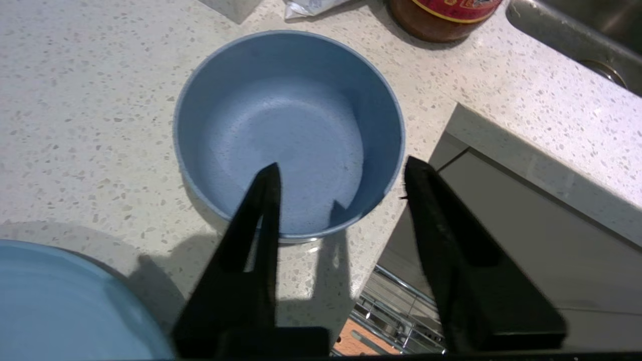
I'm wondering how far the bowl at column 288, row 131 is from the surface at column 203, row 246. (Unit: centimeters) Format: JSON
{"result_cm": 9}

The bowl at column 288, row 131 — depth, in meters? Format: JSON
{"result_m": 0.22}

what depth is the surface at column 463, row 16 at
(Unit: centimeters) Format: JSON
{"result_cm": 23}

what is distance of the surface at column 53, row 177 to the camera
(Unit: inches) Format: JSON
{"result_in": 8}

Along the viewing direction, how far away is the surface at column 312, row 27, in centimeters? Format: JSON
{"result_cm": 26}

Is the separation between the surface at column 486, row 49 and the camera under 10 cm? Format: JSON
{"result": false}

